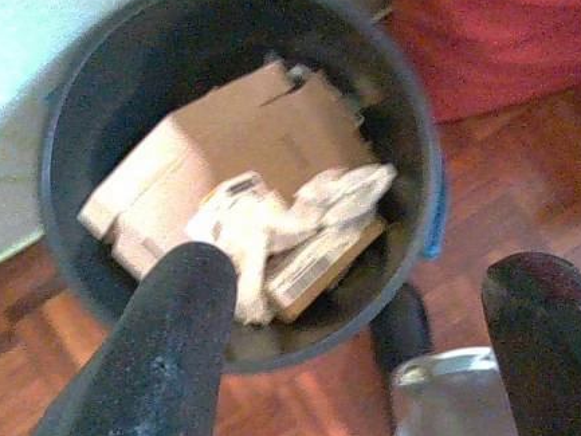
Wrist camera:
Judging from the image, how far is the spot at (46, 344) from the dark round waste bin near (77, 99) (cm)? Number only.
36

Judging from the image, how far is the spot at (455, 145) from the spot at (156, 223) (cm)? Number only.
38

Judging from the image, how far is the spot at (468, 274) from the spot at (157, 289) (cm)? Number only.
61

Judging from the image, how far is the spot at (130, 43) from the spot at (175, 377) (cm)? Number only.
41

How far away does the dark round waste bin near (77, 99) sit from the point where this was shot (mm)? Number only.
413

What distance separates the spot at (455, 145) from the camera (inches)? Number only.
26

